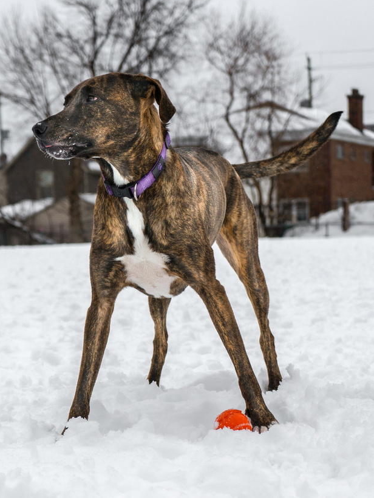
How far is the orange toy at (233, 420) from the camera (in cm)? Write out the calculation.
Edges: (215, 423), (251, 424)
True size ≈ 18.7 cm
Size in the image = sqrt((251 - 215)^2 + (424 - 423)^2) = 36 px
Focal length ≈ 580 px
Distance = focal length * true size / size in the image = 580 * 18.7 / 36 = 301.3 cm
